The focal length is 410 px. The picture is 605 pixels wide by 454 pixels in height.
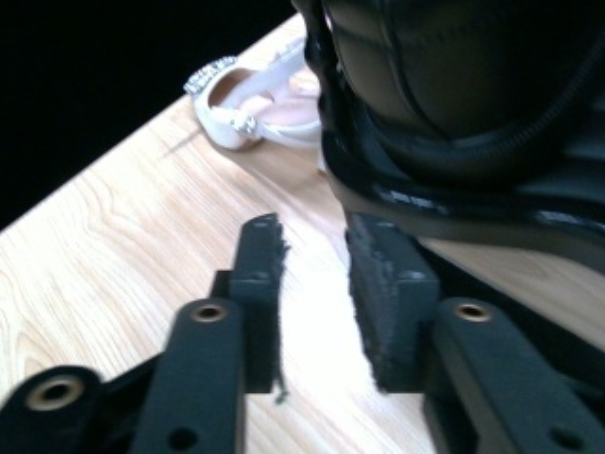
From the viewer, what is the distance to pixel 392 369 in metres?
0.078

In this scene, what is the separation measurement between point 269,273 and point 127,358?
244 millimetres

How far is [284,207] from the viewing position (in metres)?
0.328

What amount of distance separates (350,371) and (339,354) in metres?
0.012

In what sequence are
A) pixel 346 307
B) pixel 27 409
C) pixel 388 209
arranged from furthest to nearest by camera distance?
1. pixel 346 307
2. pixel 388 209
3. pixel 27 409

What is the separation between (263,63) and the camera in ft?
1.410

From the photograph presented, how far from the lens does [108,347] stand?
0.954 feet

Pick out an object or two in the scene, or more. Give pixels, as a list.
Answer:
- pale shoe [256,104]

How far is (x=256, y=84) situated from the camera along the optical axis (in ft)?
0.906

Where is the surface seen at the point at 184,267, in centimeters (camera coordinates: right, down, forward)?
(-9.3, 3.2, 31.7)

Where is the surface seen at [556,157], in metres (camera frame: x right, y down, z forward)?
(0.093, -0.025, 0.155)

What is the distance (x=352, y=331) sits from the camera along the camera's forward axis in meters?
0.253

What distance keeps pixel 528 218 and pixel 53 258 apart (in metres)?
0.377

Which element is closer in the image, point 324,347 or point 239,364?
point 239,364

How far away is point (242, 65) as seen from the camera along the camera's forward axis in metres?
0.405

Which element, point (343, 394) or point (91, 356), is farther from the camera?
point (91, 356)

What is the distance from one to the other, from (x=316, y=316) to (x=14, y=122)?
537 millimetres

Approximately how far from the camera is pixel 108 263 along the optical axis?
1.118 feet
